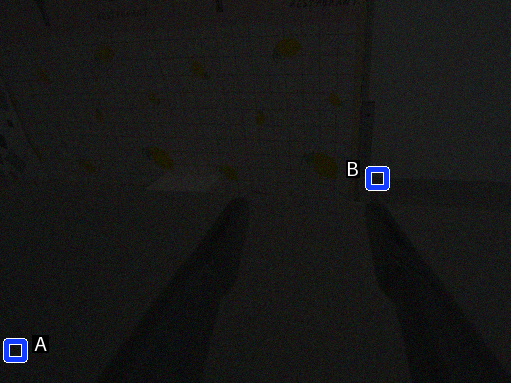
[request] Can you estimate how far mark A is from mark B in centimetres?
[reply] 107.6
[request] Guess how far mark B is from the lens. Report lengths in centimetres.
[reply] 109.8
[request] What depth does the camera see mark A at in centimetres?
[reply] 29.2
